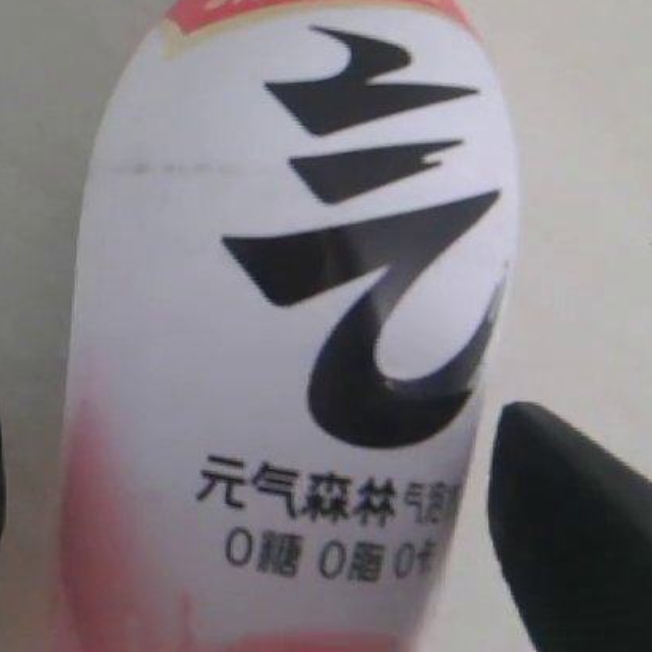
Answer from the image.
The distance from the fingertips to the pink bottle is 1.7 inches.
